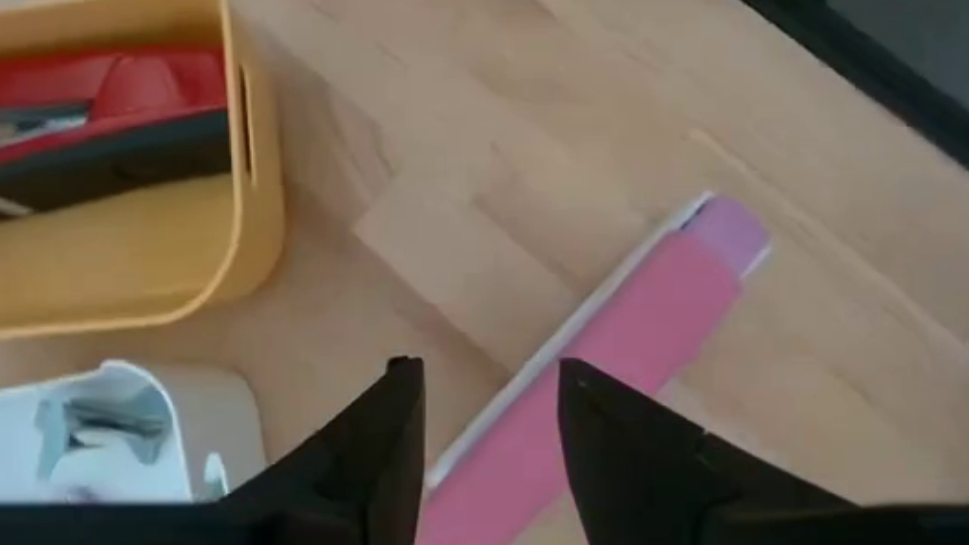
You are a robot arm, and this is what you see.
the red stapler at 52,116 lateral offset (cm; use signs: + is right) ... -18.0
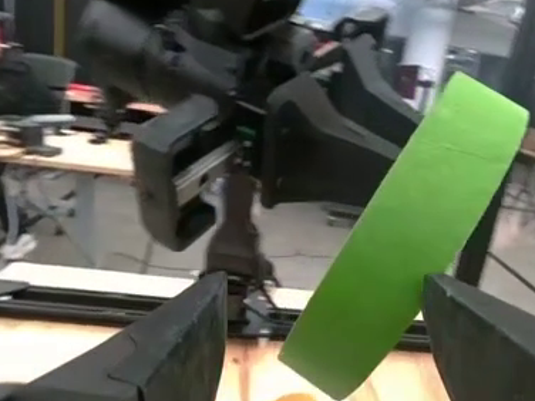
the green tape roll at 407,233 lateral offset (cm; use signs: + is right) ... 1.9
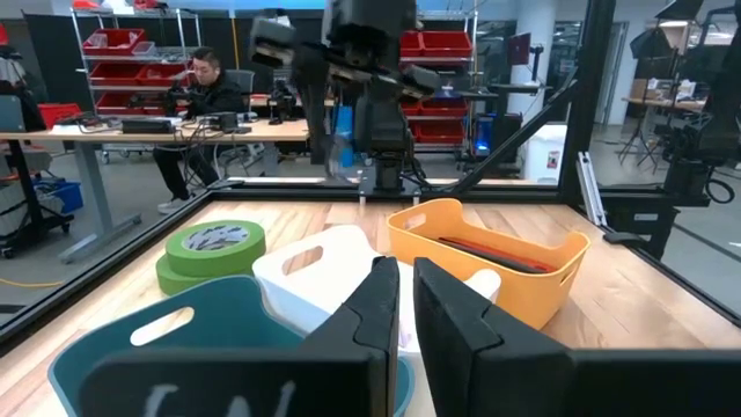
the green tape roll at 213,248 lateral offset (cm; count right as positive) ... -20.5
